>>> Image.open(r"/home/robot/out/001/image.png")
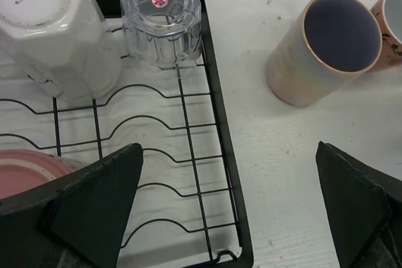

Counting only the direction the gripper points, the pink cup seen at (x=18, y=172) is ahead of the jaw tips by 9 millimeters.
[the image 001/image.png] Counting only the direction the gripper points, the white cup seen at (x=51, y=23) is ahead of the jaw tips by 101 millimeters.
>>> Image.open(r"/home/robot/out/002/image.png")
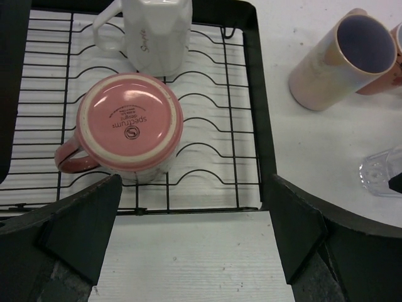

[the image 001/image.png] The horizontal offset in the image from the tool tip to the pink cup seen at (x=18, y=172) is 121 millimeters left.
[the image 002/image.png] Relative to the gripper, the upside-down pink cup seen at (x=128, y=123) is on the left.
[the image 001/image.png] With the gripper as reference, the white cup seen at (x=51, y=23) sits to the left.
